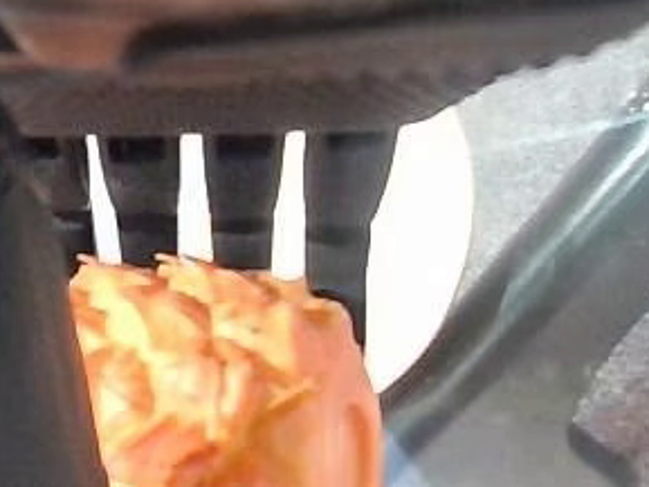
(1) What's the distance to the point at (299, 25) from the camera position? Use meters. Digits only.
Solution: 0.054
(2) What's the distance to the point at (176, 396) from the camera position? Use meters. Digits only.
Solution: 0.098
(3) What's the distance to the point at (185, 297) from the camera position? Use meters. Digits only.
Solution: 0.110
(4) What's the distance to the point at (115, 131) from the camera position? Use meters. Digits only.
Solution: 0.080
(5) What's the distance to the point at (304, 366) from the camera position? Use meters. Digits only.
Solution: 0.105
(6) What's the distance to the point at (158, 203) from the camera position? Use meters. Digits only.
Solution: 0.126
